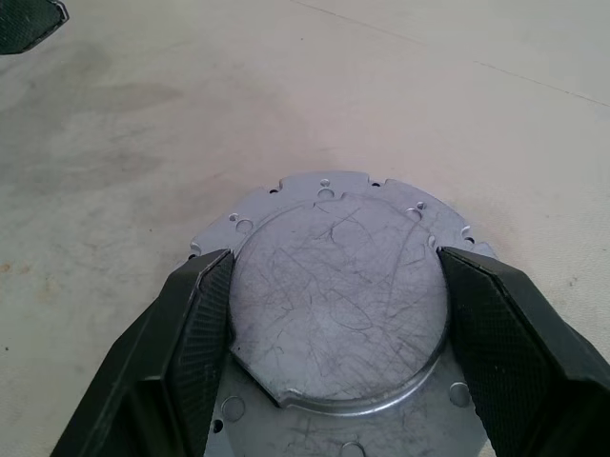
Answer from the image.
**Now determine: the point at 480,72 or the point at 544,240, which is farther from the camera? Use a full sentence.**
Of the point at 480,72 and the point at 544,240, the one farther from the camera is the point at 480,72.

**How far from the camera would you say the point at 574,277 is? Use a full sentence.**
Along the camera's viewing axis, the point at 574,277 is 13.2 cm out.

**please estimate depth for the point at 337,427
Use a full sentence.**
In camera coordinates, the point at 337,427 has a depth of 7.7 cm.

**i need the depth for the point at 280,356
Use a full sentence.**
In this image, the depth of the point at 280,356 is roughly 8.3 cm.

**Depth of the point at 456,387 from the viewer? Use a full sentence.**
From the viewpoint of this photo, the point at 456,387 is 8.2 cm away.

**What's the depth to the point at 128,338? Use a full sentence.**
The distance from the camera to the point at 128,338 comes out to 6.4 cm.

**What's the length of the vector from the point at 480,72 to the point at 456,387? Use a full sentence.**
In the real scene, the point at 480,72 and the point at 456,387 are separated by 18.2 cm, point to point.

